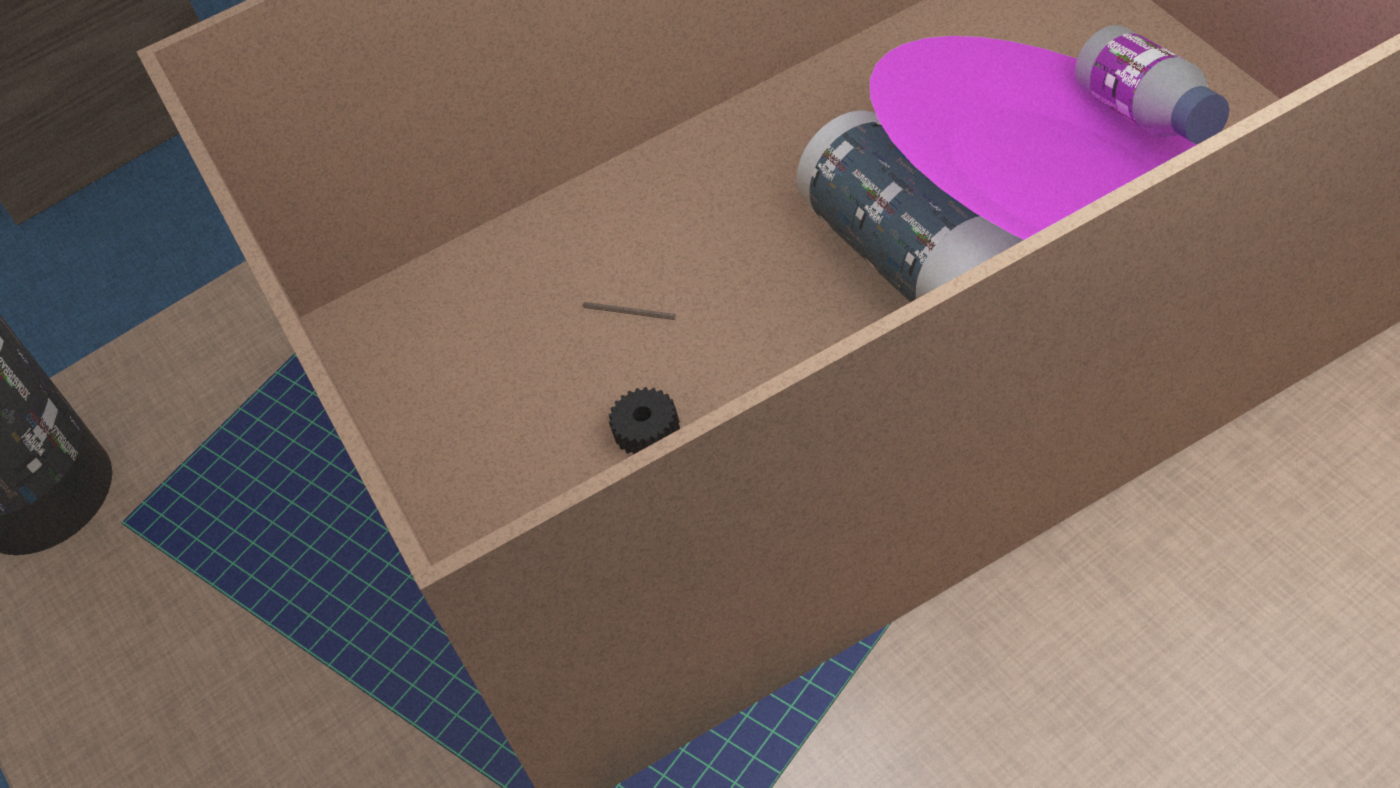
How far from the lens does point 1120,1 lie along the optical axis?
3.534 feet

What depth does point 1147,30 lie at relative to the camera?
1.056 meters

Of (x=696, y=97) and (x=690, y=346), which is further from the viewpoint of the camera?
(x=696, y=97)

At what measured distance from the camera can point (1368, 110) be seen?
2.384 ft

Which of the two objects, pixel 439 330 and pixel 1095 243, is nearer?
pixel 1095 243

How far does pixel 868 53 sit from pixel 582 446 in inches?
13.98

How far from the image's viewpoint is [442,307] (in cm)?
100.8

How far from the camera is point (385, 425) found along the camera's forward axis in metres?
0.957

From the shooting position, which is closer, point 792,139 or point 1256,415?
point 1256,415

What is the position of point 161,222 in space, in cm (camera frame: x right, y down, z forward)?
(-73.4, -23.4, 220.6)

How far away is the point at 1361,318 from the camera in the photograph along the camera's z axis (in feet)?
2.824

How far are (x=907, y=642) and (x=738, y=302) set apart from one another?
0.249 m

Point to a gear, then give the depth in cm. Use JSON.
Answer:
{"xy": [643, 419], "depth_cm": 92.4}

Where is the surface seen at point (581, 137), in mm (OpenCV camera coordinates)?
(-76, -165, 1040)

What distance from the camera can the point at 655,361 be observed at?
95.3cm

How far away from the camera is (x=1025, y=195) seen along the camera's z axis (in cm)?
88.9

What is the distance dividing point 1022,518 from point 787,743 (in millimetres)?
164

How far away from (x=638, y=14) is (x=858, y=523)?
40.3cm
